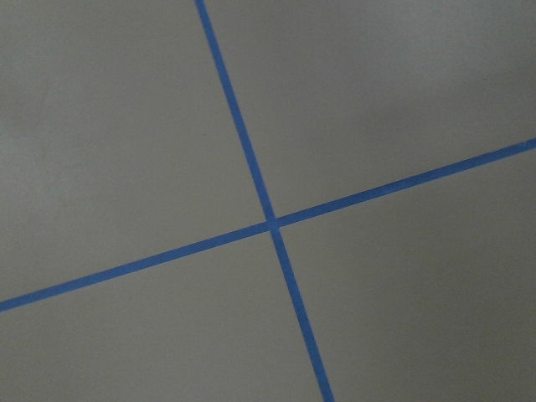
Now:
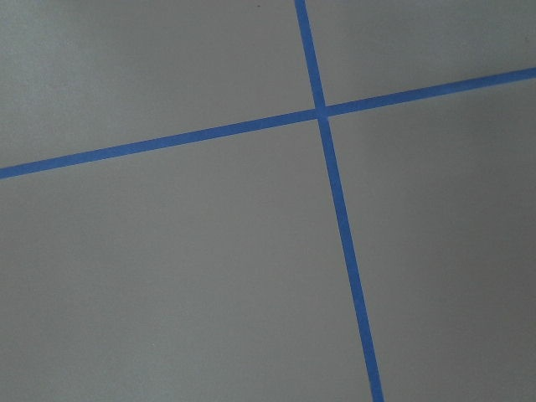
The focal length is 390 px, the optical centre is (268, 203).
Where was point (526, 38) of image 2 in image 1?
[456, 134]
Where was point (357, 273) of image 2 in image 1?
[324, 380]
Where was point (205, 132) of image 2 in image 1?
[166, 254]
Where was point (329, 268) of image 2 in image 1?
[296, 377]
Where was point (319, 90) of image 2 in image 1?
[268, 203]
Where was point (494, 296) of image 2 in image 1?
[463, 390]
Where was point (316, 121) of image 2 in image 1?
[268, 232]
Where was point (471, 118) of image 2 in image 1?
[414, 214]
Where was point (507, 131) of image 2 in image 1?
[451, 223]
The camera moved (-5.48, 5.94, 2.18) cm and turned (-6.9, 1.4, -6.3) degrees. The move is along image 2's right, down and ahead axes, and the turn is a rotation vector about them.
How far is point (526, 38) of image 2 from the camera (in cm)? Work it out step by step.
In image 1: (456, 134)
Lens distortion: small
Without the rotation = (456, 134) rotated by (6.9, -1.4, 6.3) degrees = (458, 107)
Disparity in y = 107 − 38 = 69 px
Pixels from centre = 107 − 203 = -96 px
Depth = (focal length × move down − pixels from centre × move ahead) / disparity = (390 × 5.94 − (-96) × 2.18) / 69 = (2316.6 − (-209.28)) / 69 = 2525.88 / 69 = 36.6 cm
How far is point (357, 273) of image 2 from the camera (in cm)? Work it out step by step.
In image 1: (324, 380)
Lens distortion: small
Without the rotation = (324, 380) rotated by (6.9, -1.4, 6.3) degrees = (296, 330)
Disparity in x = 296 − 357 = -61 px
Pixels from centre = 296 − 268 = 28 px
Depth = (focal length × move right − pixels from centre × move ahead) / disparity = (390 × (-5.48) − 28 × 2.18) / (-61) = (-2137.2 − 61.04) / (-61) = -2198.24 / (-61) = 36.0 cm
